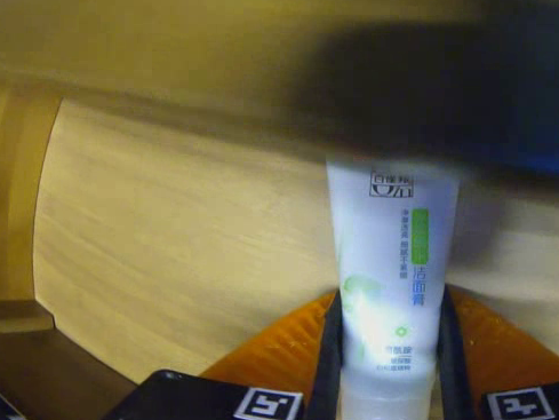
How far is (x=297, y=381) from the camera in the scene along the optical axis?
96mm

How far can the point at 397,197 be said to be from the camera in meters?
0.111

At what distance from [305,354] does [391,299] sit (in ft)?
0.116

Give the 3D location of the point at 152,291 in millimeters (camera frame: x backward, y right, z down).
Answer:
(-210, -78, 56)

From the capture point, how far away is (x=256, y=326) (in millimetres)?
181

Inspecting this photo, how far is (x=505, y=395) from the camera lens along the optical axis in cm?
6.8

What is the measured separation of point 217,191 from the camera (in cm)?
19.0

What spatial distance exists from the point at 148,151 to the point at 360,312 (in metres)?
0.158

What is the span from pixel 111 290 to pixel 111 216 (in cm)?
5.4

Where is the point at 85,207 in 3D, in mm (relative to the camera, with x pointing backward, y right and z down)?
(-239, -139, 5)

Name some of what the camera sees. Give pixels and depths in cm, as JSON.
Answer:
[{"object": "open wooden drawer", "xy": [174, 248], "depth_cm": 20.2}]

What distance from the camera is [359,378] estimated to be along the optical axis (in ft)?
0.419

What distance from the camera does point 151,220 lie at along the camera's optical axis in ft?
0.689

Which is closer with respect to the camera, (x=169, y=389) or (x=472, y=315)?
(x=169, y=389)

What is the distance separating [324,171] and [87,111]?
0.193 meters

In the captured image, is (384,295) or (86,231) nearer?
(384,295)

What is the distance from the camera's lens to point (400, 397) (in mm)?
123

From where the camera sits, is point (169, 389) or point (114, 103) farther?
point (114, 103)
